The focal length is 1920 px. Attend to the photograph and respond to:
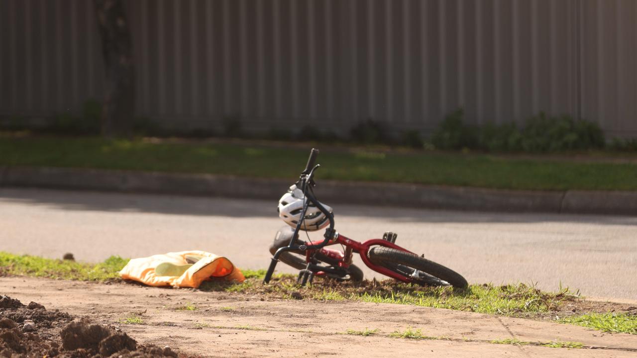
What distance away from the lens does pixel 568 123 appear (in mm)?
31187

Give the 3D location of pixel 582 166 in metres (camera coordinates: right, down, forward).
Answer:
(3.47, -0.17, 25.28)

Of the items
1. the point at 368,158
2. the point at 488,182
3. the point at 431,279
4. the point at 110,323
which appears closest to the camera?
the point at 110,323

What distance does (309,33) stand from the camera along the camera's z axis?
37.3 metres

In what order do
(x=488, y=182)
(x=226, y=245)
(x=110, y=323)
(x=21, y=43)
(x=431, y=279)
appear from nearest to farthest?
(x=110, y=323)
(x=431, y=279)
(x=226, y=245)
(x=488, y=182)
(x=21, y=43)

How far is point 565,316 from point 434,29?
2359 cm

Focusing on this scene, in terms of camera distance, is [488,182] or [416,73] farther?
[416,73]

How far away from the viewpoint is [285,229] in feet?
46.5

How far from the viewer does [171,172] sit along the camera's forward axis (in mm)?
27109

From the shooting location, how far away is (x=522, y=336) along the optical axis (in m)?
10.4

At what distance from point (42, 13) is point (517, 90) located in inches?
533

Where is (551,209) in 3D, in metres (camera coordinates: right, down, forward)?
(2.74, 0.36, 22.59)

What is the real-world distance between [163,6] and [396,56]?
21.8 feet

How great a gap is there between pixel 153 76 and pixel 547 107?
10.7 meters

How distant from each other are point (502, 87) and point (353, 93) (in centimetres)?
376

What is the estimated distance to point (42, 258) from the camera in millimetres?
16156

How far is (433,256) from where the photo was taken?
16922 millimetres

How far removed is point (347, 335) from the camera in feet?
34.0

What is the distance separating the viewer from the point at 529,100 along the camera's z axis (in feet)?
109

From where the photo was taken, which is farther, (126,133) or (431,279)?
(126,133)

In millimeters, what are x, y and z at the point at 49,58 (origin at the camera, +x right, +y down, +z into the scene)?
(-5977, -2666, 42656)

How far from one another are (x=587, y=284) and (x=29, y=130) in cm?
2696

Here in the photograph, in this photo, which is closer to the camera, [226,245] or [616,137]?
[226,245]
